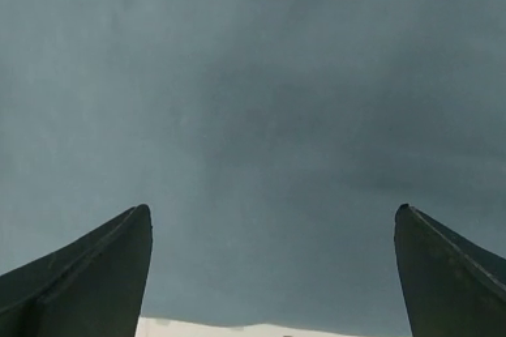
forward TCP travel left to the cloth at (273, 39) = 3.5 inches
